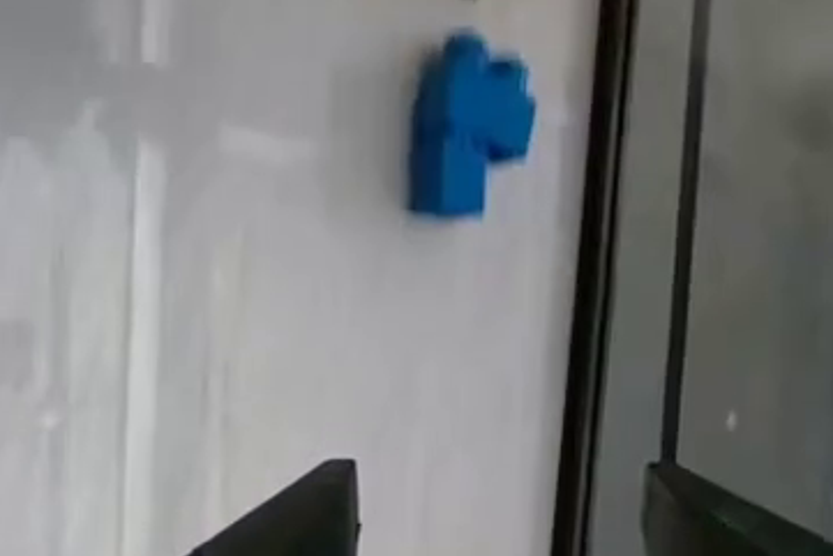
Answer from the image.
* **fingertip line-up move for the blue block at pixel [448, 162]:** 0.1 centimetres to the left, 1.5 centimetres up
